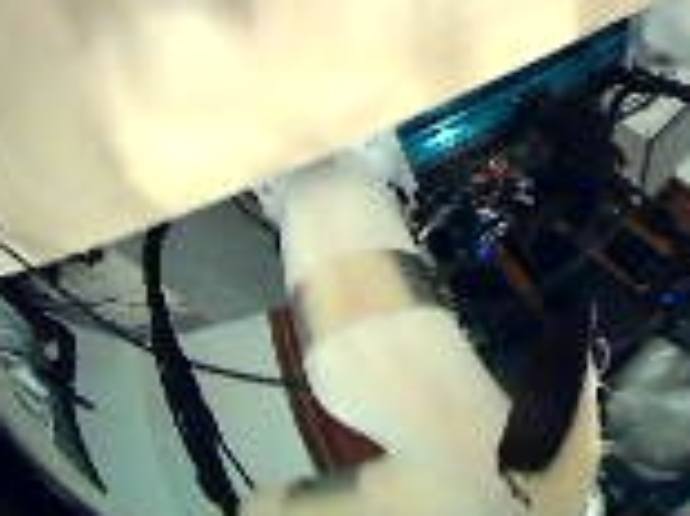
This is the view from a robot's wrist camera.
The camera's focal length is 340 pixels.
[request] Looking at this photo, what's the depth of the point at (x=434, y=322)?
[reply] Somewhere near 204 mm.
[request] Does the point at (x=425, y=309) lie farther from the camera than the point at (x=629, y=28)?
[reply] no
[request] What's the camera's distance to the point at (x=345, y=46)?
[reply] About 181 mm.
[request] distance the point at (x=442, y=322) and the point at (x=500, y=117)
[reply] approx 239 mm
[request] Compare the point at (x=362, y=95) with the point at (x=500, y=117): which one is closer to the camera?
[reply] the point at (x=362, y=95)
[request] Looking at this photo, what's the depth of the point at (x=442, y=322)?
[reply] Its depth is about 208 mm.
